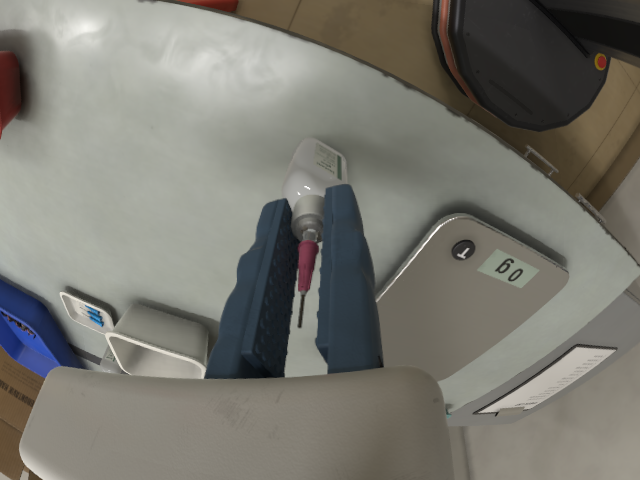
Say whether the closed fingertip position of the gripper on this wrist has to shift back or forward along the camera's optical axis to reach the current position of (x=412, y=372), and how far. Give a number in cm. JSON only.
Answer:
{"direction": "back", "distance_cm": 8.6}

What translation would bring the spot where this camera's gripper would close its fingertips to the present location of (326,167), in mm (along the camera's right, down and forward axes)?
(-2, -22, 14)

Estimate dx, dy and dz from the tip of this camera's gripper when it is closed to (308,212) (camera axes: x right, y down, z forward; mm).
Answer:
(-9, 3, -13)

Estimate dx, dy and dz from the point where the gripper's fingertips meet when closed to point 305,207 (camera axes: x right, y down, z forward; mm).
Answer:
(-11, 1, -11)

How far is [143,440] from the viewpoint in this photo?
0.164 ft

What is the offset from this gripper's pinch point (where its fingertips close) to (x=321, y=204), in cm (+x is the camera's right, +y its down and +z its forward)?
(-0.4, -0.1, -0.8)

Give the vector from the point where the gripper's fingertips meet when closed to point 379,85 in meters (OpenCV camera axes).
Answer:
(0.028, -0.070, 0.016)

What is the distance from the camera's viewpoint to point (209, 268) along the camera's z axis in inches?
9.82

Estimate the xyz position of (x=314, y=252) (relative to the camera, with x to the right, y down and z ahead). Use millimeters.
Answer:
(-2, 5, 114)

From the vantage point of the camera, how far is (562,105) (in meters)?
0.569

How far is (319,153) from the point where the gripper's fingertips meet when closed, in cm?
3.8

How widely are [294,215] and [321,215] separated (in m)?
0.012

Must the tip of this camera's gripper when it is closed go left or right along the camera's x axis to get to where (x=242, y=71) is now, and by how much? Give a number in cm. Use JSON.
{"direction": "left", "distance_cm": 4.7}

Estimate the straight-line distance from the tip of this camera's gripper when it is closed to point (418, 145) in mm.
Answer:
78

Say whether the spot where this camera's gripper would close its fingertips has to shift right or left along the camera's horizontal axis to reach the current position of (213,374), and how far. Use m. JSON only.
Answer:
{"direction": "left", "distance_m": 0.032}

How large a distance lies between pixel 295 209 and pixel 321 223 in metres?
0.014

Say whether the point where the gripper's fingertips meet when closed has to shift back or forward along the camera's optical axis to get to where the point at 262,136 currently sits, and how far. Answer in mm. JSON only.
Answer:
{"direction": "forward", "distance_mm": 38}

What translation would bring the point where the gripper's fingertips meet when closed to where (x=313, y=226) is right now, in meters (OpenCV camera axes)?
(-0.007, 0.009, -0.014)

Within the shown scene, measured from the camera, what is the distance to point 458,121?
0.529ft

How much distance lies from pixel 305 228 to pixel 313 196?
1.7 centimetres
